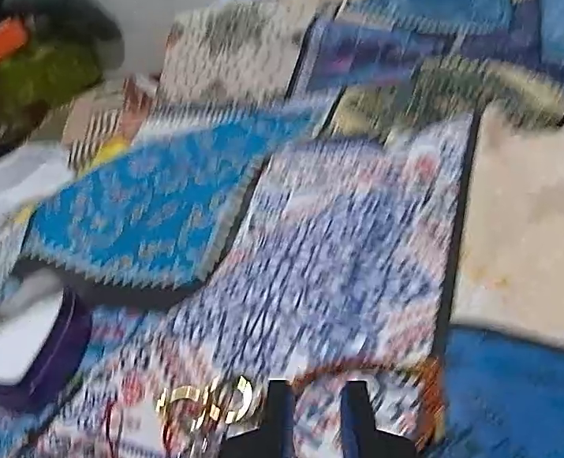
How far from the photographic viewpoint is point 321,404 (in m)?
0.183

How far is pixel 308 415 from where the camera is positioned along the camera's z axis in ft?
0.592

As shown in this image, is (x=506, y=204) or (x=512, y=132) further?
(x=512, y=132)

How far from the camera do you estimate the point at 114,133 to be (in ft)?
3.518

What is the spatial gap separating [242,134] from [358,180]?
0.763ft

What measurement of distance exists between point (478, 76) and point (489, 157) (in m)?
0.223

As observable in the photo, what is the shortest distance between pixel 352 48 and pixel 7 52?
4.274 feet

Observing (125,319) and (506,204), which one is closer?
(506,204)

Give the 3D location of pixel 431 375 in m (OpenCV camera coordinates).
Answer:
(0.058, 0.057, 0.178)

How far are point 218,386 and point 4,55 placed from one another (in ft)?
5.352

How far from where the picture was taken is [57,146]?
1097 millimetres

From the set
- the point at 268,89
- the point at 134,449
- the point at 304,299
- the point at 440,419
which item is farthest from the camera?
the point at 268,89

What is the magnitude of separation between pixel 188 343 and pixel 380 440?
14.7 centimetres

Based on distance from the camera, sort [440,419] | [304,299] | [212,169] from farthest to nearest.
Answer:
[212,169] > [304,299] > [440,419]

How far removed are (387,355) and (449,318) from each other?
34 mm

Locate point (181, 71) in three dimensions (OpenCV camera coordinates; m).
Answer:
(-0.151, -0.238, 0.696)

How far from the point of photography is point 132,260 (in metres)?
0.359

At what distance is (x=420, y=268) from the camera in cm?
23.3

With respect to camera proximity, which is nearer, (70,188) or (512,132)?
(512,132)

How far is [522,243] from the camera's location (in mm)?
239

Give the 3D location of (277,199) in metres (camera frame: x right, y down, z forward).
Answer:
(-0.004, -0.021, 0.355)

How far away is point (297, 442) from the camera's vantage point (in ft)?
0.562

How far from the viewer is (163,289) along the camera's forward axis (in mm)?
324
